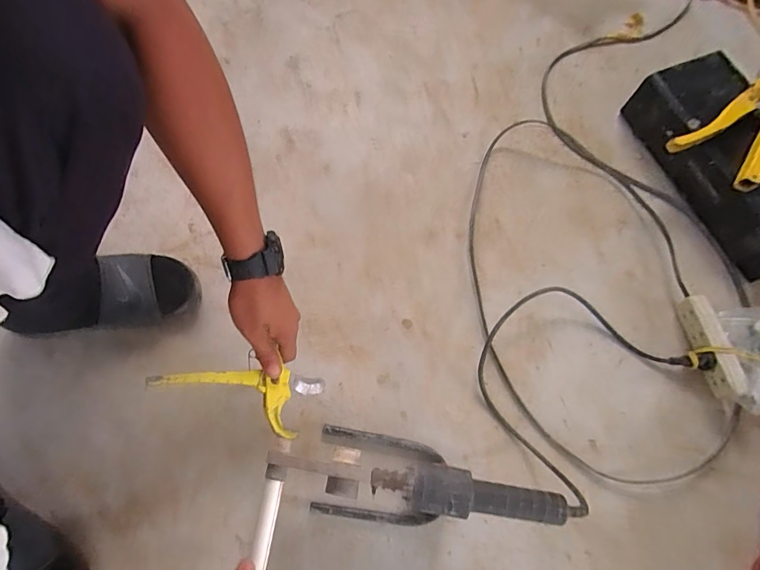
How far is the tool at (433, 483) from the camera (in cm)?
48.7
